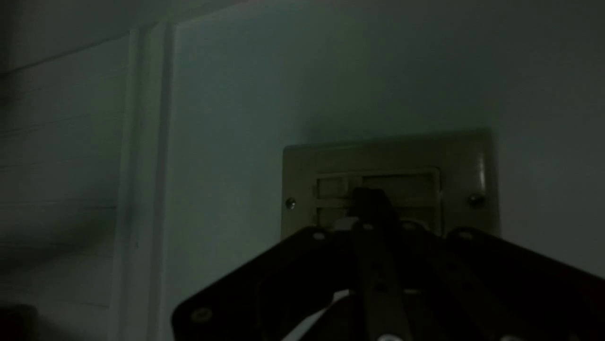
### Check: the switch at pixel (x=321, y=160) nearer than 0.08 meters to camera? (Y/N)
N

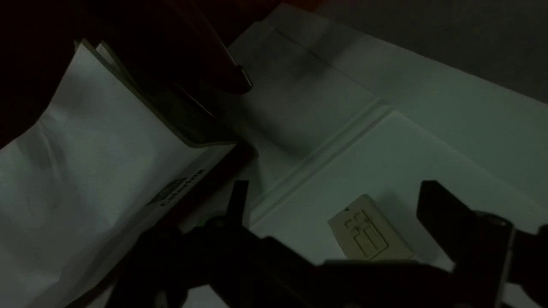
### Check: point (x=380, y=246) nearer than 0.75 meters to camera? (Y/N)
Y

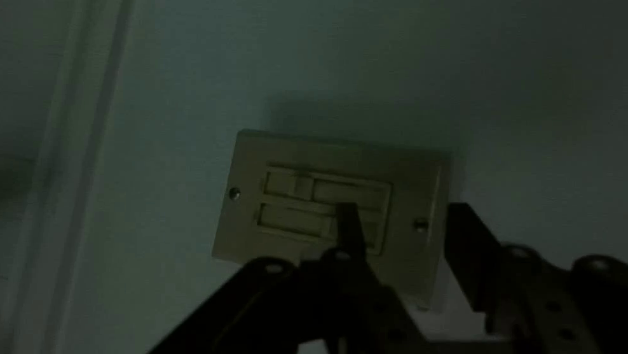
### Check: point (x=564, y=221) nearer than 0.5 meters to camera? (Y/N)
Y

